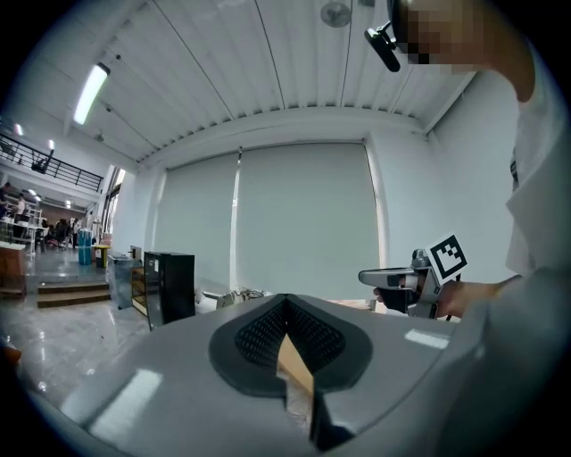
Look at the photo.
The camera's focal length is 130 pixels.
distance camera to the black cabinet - 0.9 m
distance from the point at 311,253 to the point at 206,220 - 1.5 m
